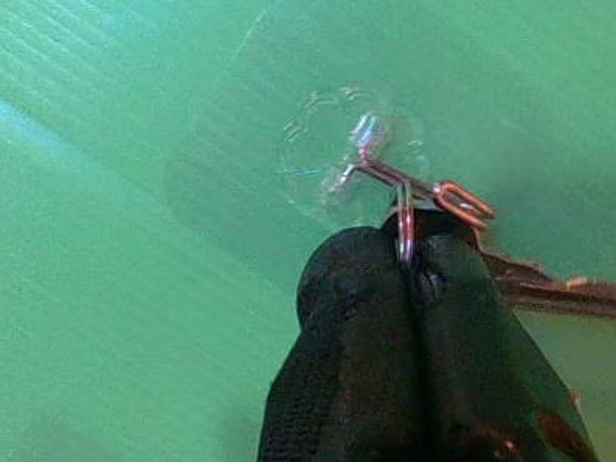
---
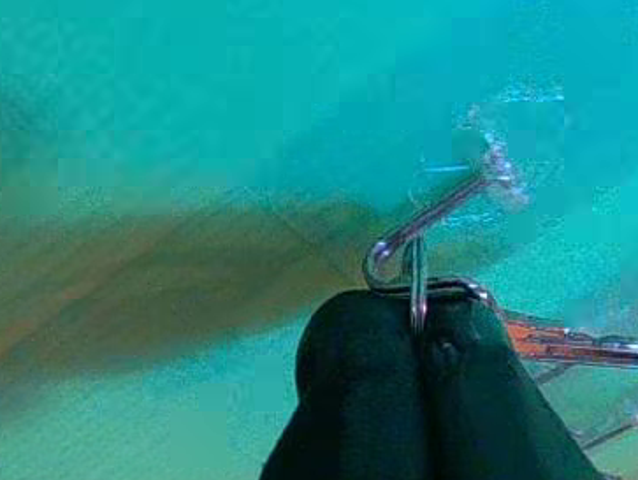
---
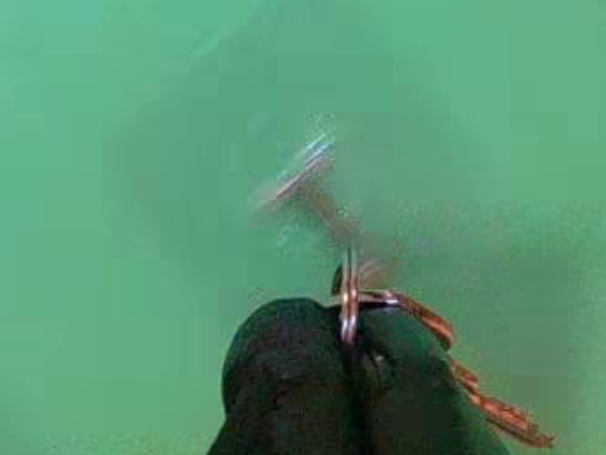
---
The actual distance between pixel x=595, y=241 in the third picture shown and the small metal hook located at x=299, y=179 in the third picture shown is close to 2 inches.
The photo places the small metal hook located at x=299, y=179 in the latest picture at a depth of 5 inches.
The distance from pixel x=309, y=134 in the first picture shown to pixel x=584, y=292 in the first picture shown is 2 inches.
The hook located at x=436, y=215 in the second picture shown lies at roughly 4 inches from the camera.
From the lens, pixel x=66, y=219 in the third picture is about 5 inches away.
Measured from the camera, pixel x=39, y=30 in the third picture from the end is 5 inches away.
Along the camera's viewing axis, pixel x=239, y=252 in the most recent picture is 5 inches out.
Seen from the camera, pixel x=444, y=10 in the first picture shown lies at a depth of 4 inches.
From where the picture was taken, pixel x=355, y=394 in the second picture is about 3 inches away.
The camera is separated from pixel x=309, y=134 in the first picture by 4 inches.
